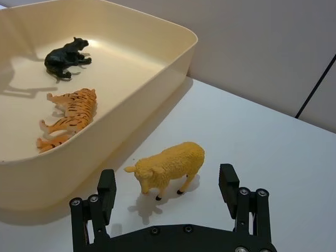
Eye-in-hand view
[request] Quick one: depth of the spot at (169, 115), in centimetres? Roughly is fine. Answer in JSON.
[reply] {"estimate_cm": 35}
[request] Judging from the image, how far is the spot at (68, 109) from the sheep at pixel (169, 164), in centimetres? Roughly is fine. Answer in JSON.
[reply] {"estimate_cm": 15}
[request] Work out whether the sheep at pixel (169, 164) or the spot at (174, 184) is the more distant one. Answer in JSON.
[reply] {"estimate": "spot at (174, 184)"}
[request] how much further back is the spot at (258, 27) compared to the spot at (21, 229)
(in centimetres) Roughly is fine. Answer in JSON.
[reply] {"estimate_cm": 16}
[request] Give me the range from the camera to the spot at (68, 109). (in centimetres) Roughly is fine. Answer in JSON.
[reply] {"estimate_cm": 29}
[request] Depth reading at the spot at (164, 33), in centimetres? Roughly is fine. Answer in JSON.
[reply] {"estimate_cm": 41}
